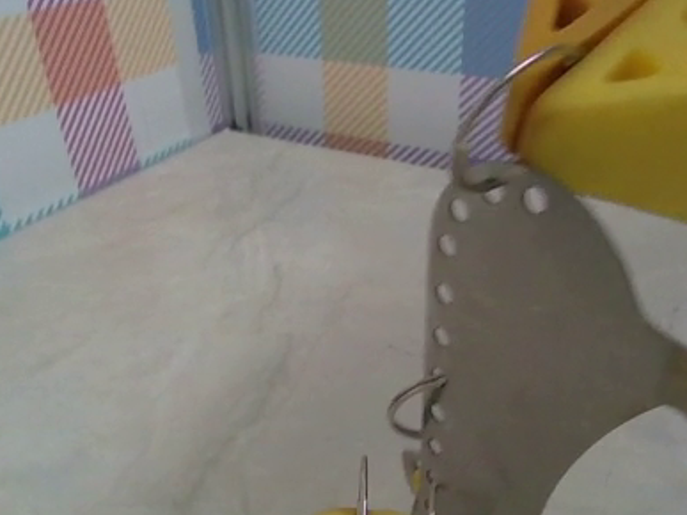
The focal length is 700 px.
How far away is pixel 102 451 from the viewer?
382 millimetres

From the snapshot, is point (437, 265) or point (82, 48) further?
point (82, 48)

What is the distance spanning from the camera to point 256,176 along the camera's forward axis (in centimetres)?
71.9

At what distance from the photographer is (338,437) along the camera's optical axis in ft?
1.26

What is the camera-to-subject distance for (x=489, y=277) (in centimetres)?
11.0

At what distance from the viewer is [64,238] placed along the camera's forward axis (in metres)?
0.61

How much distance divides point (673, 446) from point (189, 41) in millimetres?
682

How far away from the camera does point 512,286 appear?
0.353 feet

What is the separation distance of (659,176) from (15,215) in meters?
0.67

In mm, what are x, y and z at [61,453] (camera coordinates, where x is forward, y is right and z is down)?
(382, -156, 108)

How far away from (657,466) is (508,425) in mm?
279

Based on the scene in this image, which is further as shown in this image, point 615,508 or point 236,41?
point 236,41

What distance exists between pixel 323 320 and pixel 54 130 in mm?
378

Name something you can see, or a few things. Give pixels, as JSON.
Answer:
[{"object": "small ring", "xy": [363, 483]}, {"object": "keyring", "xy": [464, 139]}]

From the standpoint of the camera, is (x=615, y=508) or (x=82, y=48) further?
(x=82, y=48)

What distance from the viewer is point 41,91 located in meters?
0.67

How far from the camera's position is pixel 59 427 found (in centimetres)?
39.9

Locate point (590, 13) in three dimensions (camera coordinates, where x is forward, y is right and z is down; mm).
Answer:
(94, 33, -33)
